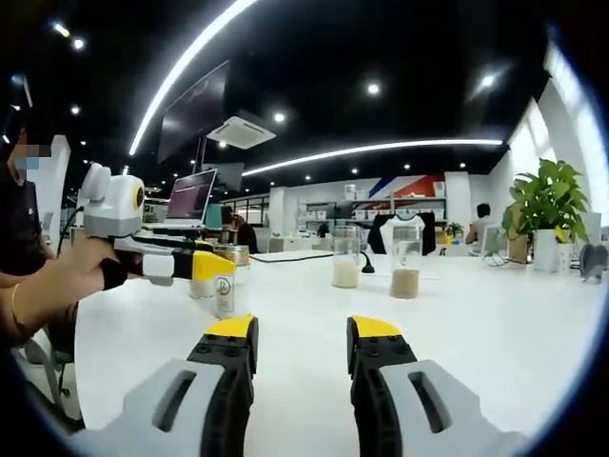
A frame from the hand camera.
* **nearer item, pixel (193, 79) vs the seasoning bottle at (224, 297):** seasoning bottle at (224, 297)
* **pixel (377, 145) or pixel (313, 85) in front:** pixel (313, 85)
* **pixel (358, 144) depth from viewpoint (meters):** 4.02
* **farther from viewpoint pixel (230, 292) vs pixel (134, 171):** pixel (134, 171)
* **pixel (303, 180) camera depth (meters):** 5.73
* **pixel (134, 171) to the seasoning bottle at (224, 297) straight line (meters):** 6.92
